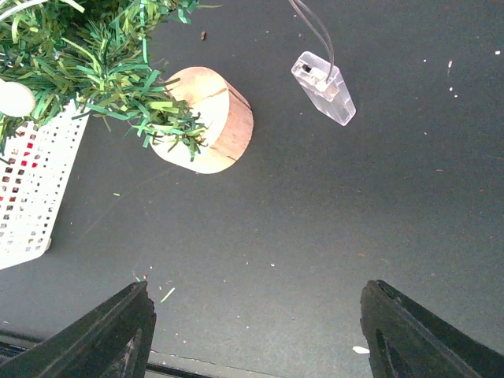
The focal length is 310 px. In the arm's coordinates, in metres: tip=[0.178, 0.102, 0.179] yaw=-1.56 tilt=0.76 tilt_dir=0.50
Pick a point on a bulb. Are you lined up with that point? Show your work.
Bulb: pixel (18, 102)
Where the gripper would land if it went straight down: (342, 269)
Gap right in the picture: about -0.108 m
Gap up in the picture: about 0.079 m
Picture right, in the arm's axes = (cos(yaw), sin(yaw)) = (cos(-1.56), sin(-1.56)) = (0.011, -1.000)
Picture up, in the arm's axes = (-sin(yaw), cos(yaw)) = (1.000, 0.011)
Move = gap right * picture right + gap up * picture up = -0.108 * (0.011, -1.000) + 0.079 * (1.000, 0.011) = (0.078, 0.109) m
Target = tip + move = (0.178, 0.102) + (0.078, 0.109) = (0.256, 0.211) m
Distance to move = sqrt(0.078^2 + 0.109^2) = 0.134 m
Lined up (within 0.02 m)? 0.134 >= 0.02, so no
